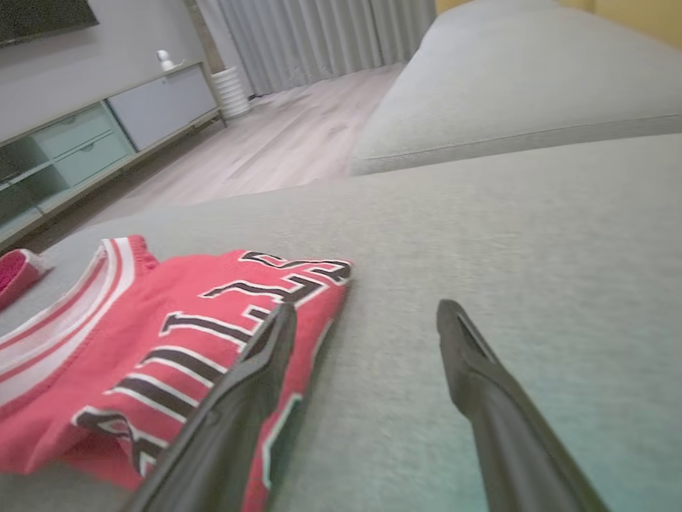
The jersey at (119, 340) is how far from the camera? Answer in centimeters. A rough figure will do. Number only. 18
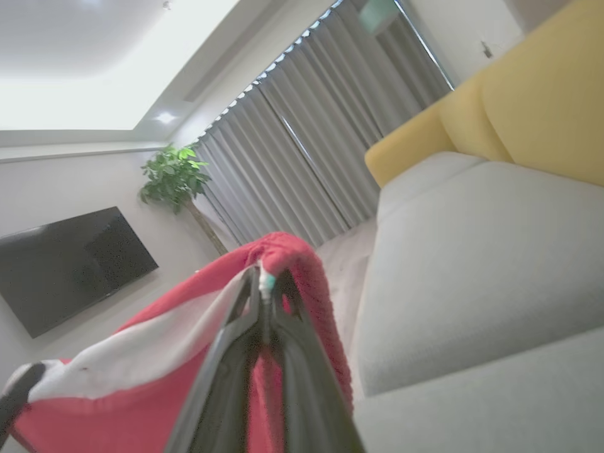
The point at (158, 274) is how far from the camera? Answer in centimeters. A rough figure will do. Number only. 279
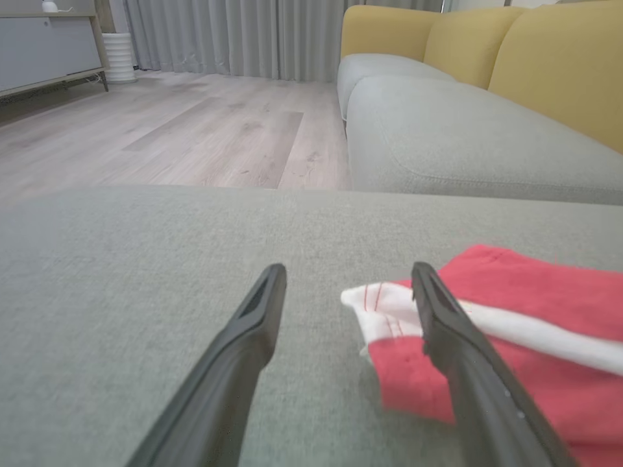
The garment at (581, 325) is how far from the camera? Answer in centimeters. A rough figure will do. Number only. 12
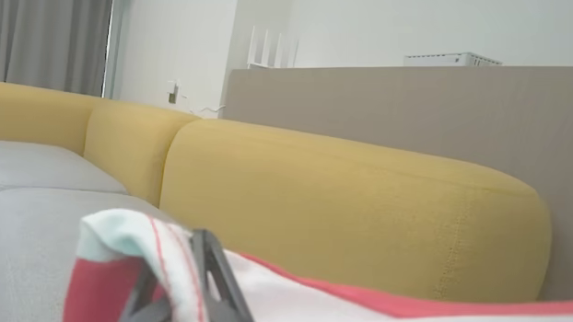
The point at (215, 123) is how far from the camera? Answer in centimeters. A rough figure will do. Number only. 150
